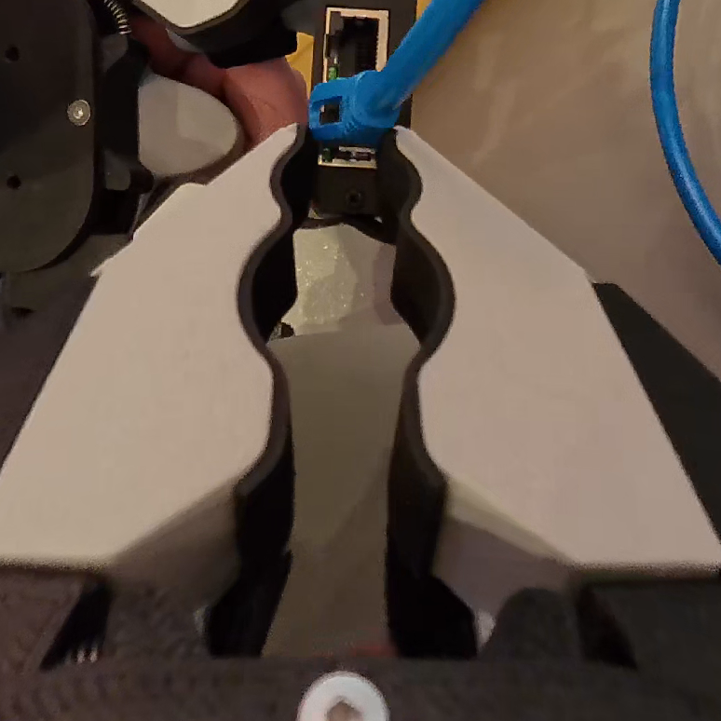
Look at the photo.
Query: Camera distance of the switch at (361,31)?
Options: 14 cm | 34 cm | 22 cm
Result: 14 cm
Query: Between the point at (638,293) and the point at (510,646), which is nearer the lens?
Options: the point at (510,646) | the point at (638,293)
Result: the point at (510,646)
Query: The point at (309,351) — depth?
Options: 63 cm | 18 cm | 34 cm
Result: 34 cm
